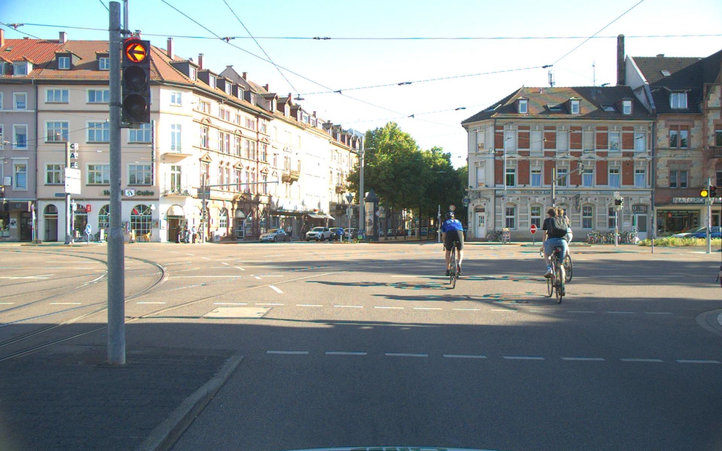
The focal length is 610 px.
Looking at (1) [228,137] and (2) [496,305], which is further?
(1) [228,137]

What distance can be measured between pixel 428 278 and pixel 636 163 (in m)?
48.8

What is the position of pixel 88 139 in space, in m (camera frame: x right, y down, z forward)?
(-26.20, -7.40, 57.15)

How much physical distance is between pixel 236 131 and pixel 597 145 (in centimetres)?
3797

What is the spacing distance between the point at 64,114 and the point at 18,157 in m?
5.75

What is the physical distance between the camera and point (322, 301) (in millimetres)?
11206

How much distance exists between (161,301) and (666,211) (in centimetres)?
6900

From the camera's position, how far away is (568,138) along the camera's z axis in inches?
2290

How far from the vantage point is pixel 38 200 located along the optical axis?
5687cm

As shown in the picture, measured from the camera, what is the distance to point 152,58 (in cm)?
617

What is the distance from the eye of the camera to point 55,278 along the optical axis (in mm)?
15476

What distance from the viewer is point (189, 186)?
5845 centimetres

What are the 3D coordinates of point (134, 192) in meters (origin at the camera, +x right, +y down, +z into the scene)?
(-21.84, -2.58, 57.03)

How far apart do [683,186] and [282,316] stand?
192ft

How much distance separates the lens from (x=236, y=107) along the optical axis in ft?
223

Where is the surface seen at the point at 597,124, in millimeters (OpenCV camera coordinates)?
(22059, -8899, 58150)

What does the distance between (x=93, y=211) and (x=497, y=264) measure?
4677 cm

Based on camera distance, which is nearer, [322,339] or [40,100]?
[322,339]

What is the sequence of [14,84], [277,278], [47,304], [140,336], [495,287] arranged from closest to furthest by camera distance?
[140,336], [47,304], [495,287], [277,278], [14,84]

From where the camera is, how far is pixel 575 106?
5926 cm

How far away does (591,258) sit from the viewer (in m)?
24.8

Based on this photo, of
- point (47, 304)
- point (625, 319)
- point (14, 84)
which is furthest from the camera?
point (14, 84)
